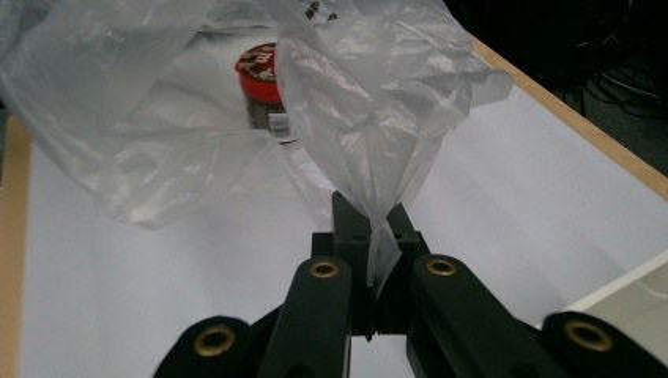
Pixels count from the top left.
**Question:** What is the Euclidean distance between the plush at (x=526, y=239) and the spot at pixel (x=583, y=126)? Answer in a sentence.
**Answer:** I don't see any plush in this image.

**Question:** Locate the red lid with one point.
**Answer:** (x=263, y=95)

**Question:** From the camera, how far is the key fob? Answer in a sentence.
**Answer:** I don't see any key fob in this image.

